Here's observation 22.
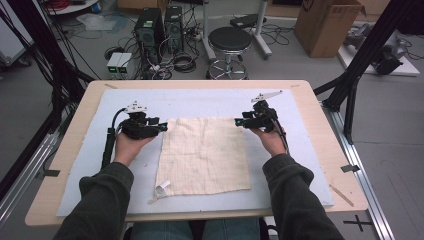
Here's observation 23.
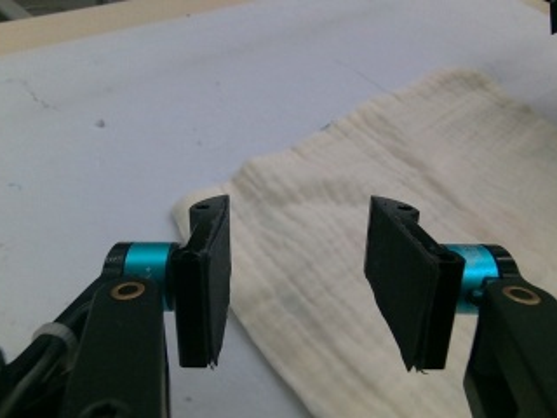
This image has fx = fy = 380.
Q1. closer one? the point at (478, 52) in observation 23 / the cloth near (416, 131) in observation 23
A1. the cloth near (416, 131) in observation 23

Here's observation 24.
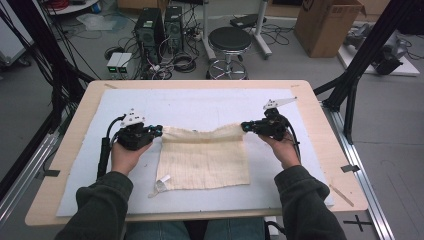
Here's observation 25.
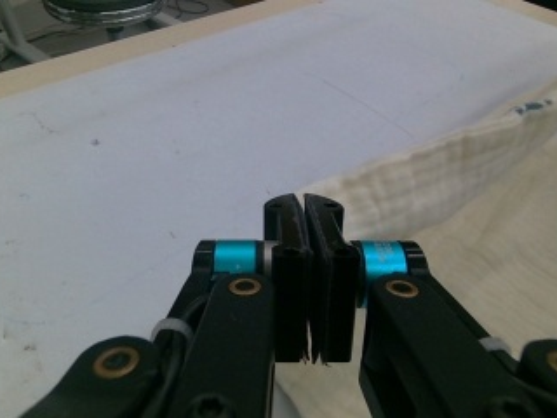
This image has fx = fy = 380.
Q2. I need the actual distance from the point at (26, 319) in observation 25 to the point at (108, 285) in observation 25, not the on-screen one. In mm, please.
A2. 39mm

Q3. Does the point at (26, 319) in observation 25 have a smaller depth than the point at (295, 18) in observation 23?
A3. yes

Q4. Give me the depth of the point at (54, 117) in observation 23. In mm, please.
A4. 215mm

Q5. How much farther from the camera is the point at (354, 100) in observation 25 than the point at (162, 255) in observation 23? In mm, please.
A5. 242mm

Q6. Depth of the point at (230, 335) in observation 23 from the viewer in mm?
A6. 157mm

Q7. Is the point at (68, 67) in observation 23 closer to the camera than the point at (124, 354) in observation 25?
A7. no

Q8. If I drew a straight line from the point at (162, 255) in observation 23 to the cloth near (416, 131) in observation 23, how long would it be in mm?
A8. 234mm

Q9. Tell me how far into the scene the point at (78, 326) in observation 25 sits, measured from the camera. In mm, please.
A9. 174mm

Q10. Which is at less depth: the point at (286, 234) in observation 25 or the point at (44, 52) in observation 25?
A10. the point at (286, 234) in observation 25

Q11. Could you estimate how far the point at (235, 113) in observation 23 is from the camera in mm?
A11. 246mm

